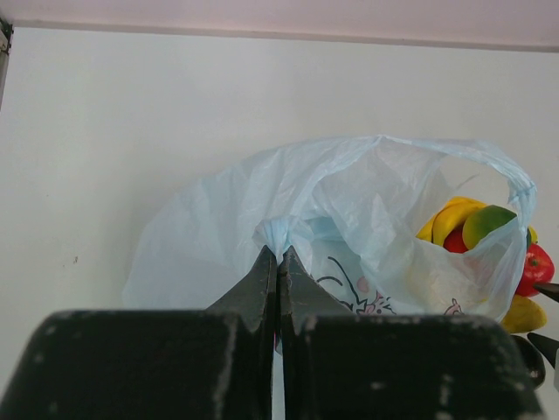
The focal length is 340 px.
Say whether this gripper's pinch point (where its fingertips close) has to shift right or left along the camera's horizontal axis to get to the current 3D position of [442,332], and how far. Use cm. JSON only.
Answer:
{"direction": "right", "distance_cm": 1.8}

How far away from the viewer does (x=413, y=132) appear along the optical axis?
0.59m

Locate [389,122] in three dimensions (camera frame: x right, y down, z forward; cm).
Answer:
(18.3, -15.6, 58.5)

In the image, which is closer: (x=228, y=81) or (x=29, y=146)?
(x=29, y=146)

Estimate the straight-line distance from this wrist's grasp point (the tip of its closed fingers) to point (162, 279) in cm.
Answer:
30.0

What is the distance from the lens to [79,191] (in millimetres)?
433

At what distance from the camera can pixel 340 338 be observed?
0.03m

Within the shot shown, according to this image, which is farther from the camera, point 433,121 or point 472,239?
point 433,121

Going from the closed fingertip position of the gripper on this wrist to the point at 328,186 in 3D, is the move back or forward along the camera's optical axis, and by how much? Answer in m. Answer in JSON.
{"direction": "forward", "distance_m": 0.248}

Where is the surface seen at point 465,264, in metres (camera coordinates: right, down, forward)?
(0.201, 0.057, 0.371)

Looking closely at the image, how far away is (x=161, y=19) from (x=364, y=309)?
559mm

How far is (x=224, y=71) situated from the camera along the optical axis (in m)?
0.55

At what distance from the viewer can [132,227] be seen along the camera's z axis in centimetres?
43.0

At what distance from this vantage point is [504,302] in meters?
0.32

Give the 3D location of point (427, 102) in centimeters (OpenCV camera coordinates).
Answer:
(26.6, -20.1, 62.1)

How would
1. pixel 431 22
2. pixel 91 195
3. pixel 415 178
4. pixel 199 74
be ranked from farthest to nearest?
pixel 431 22 > pixel 199 74 > pixel 91 195 > pixel 415 178

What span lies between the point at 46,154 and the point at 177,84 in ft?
0.68

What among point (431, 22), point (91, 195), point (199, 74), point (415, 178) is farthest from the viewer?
point (431, 22)

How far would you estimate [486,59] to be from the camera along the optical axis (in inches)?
27.67

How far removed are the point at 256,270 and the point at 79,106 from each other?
0.49m

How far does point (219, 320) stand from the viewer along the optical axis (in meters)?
0.04

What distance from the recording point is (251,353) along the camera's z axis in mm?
47

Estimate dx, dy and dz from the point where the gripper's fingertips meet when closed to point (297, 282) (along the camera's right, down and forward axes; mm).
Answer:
(6, 3, -49)

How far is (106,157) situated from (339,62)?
0.42m

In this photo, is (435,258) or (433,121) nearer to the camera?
(435,258)

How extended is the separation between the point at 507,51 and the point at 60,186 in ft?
2.92

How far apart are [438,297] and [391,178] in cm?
13.6
